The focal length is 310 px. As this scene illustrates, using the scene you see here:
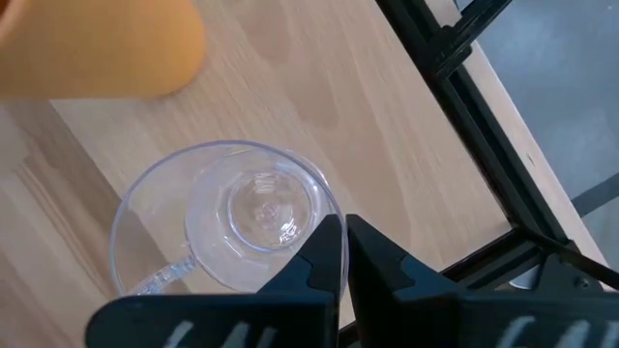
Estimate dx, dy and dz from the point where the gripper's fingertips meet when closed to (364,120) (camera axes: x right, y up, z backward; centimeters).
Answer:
(1.9, 5.0, -7.5)

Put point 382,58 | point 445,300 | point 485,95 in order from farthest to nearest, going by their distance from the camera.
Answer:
point 485,95
point 382,58
point 445,300

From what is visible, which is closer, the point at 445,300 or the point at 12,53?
the point at 445,300

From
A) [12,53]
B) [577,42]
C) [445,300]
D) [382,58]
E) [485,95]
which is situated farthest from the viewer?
[577,42]

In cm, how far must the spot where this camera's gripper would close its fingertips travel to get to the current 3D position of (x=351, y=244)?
2.2

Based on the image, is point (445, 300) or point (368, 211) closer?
point (445, 300)

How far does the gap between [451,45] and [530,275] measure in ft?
0.545

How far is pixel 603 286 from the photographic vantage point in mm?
220

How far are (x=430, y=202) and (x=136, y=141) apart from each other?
0.184m

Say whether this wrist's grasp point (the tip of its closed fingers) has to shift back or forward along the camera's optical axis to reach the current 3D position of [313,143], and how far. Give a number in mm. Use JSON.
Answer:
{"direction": "forward", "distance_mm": 78}

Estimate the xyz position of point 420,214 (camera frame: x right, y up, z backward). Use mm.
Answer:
(64, -24, -190)

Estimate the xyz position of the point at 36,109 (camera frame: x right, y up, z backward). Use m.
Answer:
(-0.214, 0.050, -0.239)

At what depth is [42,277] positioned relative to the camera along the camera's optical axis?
25.8cm

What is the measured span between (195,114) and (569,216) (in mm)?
260

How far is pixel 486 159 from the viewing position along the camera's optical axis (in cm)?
20.5

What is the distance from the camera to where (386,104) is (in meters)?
0.182

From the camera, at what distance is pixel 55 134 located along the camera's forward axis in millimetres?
241

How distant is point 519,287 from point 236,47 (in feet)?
0.815

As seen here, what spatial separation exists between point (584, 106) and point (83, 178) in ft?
4.272

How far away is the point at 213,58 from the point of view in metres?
0.183

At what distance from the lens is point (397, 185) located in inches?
7.41

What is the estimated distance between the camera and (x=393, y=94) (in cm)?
18.1

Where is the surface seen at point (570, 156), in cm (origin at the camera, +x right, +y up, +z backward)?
(83.7, 6.0, -101.6)

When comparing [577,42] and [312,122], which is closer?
[312,122]

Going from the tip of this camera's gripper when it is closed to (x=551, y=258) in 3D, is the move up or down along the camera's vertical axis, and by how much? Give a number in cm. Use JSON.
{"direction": "down", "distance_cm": 3.9}

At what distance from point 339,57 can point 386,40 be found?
0.091 feet

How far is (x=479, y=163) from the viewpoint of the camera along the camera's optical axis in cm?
20.7
